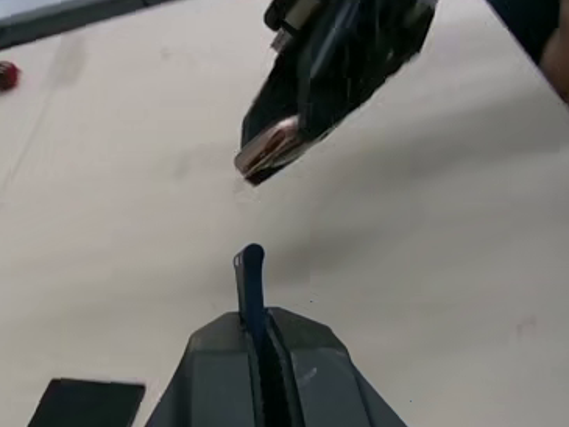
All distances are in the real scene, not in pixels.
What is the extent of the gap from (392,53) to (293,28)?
0.041 metres

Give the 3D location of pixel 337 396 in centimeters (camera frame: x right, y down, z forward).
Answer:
(0.6, 2.1, 7.0)

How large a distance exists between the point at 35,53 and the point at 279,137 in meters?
0.543

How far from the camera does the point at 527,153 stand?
1.228ft

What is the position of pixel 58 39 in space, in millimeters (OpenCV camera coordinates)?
(-260, -200, 703)

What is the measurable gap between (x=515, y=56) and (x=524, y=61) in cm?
1.1

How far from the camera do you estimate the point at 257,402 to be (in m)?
0.069

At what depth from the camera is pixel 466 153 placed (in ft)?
1.255

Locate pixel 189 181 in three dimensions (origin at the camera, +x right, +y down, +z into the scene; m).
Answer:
(-0.065, -0.021, 0.417)

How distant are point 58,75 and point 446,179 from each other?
0.428m

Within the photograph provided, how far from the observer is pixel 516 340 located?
27.7 centimetres

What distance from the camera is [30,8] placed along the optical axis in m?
0.856

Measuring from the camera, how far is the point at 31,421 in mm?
286

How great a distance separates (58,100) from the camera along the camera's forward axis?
0.574 meters

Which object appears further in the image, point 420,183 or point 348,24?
point 420,183

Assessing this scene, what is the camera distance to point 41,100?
582mm

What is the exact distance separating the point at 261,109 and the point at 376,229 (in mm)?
114

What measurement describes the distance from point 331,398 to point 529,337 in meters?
0.232

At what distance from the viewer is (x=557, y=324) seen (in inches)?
11.01
